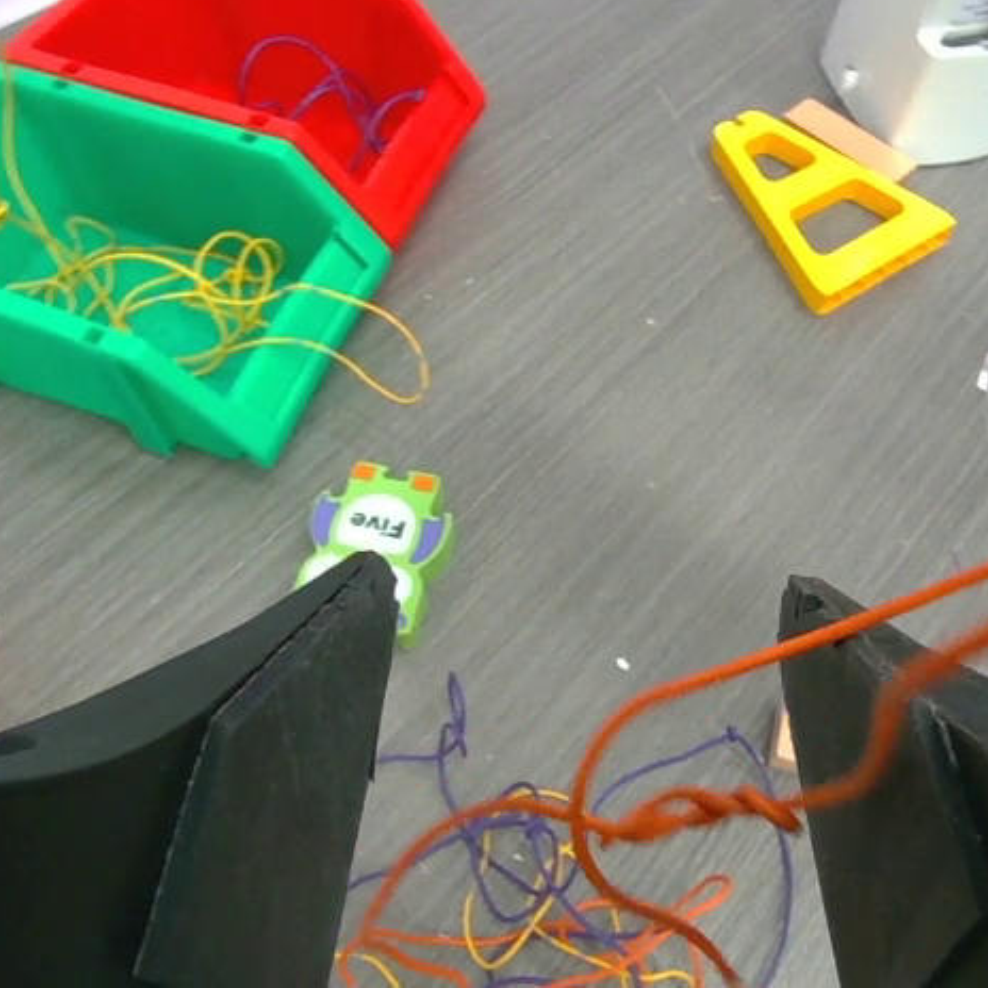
**distance left right from fingers to the green bin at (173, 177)?
Options: 186 millimetres to the right | 186 millimetres to the left**
186 millimetres to the left

**Approach-axis distance from fingertips to the green bin, please.
Options: 86 millimetres | 128 millimetres | 282 millimetres | 190 millimetres**
282 millimetres

**Sideways adjustment for the green toy?
Options: 81 millimetres to the left | 81 millimetres to the right**
81 millimetres to the left

**What is the remaining forward travel for the fingers to reach the green toy?
Options: 207 millimetres | 140 millimetres**
140 millimetres

